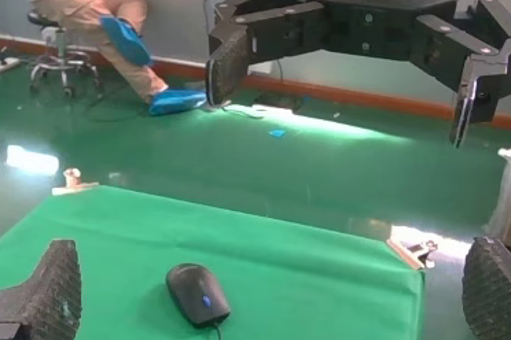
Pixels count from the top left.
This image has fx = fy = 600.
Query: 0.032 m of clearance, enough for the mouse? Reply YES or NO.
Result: NO
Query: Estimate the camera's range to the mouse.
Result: about 0.721 m
